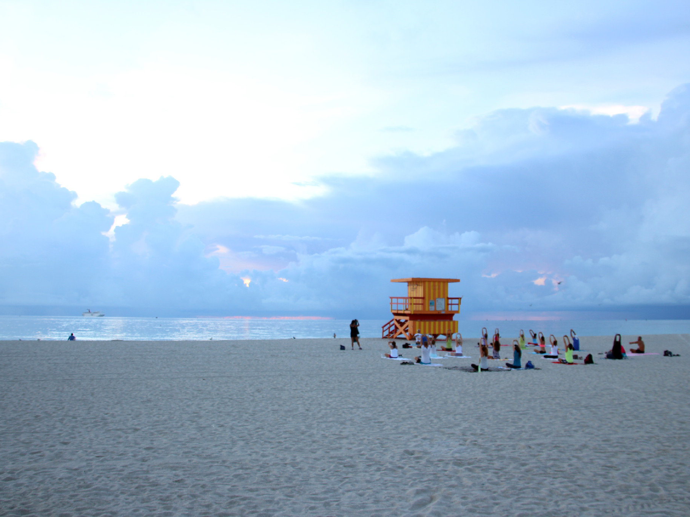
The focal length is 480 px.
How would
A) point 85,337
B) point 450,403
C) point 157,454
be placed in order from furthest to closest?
1. point 85,337
2. point 450,403
3. point 157,454

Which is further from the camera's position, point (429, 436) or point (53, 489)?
point (429, 436)

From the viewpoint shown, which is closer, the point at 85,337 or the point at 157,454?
the point at 157,454

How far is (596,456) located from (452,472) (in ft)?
7.63

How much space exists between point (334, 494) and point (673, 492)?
3893 millimetres

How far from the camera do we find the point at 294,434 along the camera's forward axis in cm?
815

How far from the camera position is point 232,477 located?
606 centimetres

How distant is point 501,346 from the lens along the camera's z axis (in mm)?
28170

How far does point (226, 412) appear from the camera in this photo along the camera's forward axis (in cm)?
986

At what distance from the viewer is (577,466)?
6.51m

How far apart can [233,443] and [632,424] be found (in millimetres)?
7182

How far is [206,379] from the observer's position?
14.6m

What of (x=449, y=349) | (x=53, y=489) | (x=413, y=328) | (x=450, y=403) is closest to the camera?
(x=53, y=489)

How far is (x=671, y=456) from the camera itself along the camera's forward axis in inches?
271

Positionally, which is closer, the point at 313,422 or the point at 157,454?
the point at 157,454

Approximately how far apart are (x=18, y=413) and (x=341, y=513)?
7.91 m

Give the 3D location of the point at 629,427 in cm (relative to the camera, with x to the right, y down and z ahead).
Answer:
(513, 306, 866)

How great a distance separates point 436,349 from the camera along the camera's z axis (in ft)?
88.2

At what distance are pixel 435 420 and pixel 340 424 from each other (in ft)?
6.05

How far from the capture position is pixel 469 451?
7185 millimetres

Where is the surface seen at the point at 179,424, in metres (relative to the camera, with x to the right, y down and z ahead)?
(-3.00, 3.03, 8.83)

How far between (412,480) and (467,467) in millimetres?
941

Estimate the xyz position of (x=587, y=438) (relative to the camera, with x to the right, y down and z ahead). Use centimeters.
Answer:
(398, 298, 790)
